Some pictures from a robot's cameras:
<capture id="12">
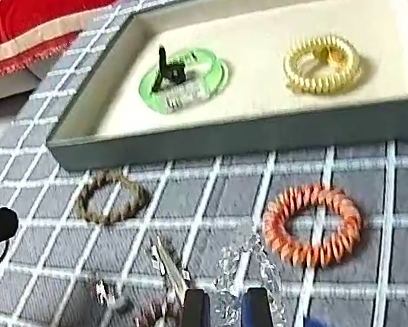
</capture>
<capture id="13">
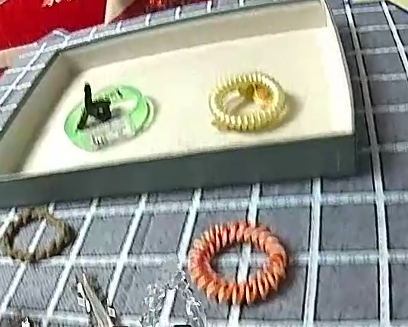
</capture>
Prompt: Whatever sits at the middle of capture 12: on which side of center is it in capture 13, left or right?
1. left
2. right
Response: 1

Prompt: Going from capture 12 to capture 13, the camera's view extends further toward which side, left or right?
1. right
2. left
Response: 1

